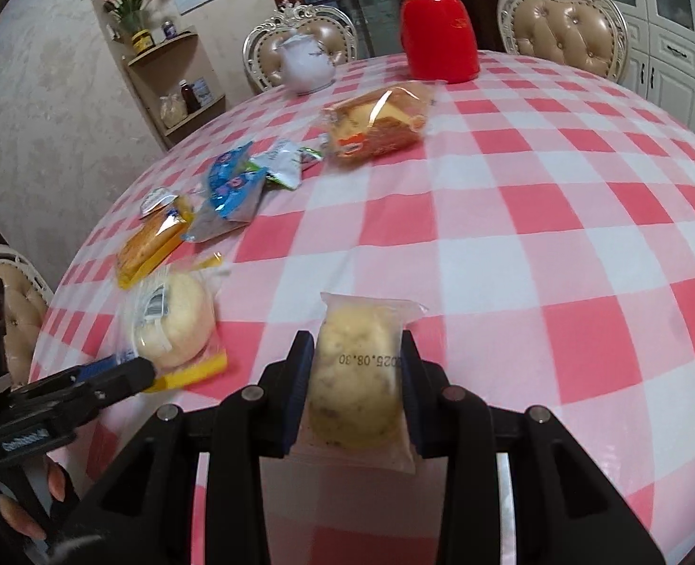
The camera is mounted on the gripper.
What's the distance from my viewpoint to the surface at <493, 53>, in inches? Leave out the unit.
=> 20
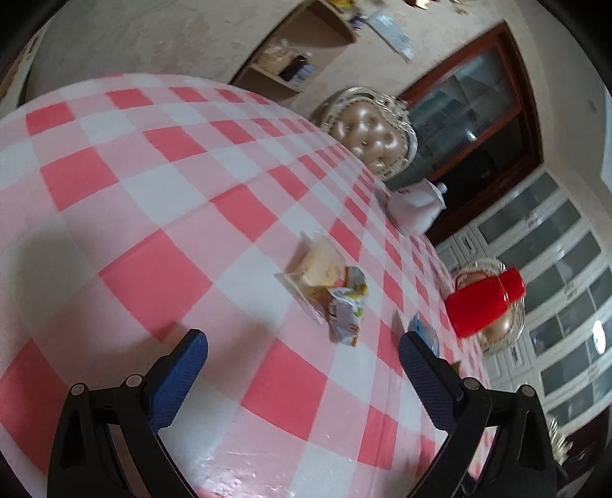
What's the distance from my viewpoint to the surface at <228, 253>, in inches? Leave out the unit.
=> 6
